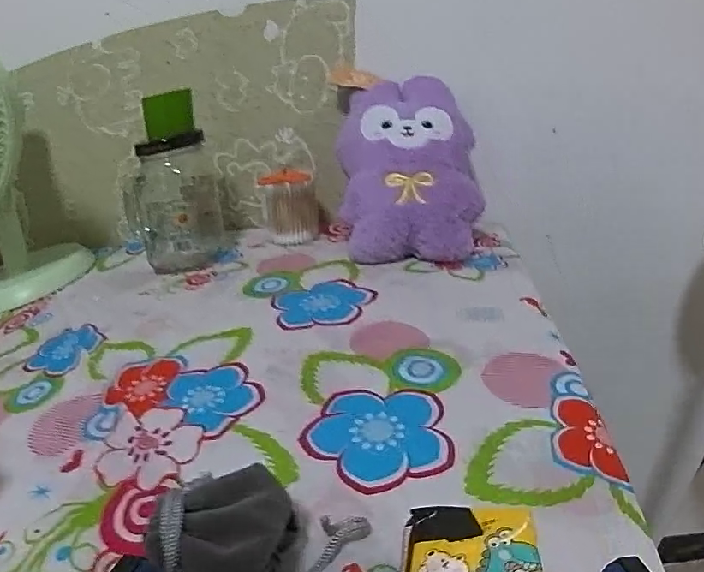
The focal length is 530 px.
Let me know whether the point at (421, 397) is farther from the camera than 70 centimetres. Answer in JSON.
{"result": false}
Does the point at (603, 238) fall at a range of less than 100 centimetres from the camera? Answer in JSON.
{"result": true}
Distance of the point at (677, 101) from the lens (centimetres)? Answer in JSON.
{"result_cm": 54.6}
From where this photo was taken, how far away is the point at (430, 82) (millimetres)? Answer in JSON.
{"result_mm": 556}
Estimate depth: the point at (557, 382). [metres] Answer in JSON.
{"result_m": 0.302}
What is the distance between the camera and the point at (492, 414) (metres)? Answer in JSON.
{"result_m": 0.276}
